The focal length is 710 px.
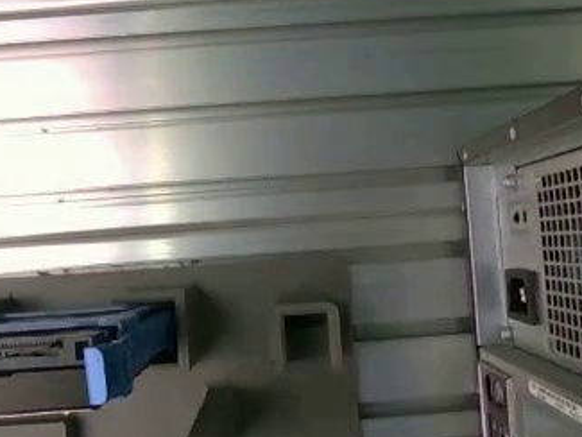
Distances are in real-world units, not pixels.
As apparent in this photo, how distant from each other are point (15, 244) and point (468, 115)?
246 millimetres

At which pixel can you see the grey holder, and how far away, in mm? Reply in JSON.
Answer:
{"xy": [256, 391], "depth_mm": 360}

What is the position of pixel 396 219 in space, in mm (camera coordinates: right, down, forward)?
(55, 0, 370)

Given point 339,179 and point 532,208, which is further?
point 339,179

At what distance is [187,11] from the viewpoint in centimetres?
37.1

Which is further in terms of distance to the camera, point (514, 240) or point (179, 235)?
point (179, 235)

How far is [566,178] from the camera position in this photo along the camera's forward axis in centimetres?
27.2

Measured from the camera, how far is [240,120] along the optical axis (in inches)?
14.57

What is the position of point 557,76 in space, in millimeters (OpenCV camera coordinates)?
(142, -76, 375)

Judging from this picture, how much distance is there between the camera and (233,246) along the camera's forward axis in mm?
368

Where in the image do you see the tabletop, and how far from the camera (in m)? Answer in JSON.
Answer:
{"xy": [256, 42], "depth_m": 0.372}

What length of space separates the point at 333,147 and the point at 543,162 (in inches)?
4.46

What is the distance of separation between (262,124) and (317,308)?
10.6 cm

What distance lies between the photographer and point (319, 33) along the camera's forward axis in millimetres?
373

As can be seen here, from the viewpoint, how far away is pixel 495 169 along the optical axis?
35.6 cm

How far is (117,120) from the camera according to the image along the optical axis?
1.209 feet

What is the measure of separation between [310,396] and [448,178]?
13.4 centimetres

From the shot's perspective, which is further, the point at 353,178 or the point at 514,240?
the point at 353,178

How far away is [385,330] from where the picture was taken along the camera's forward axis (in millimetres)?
369
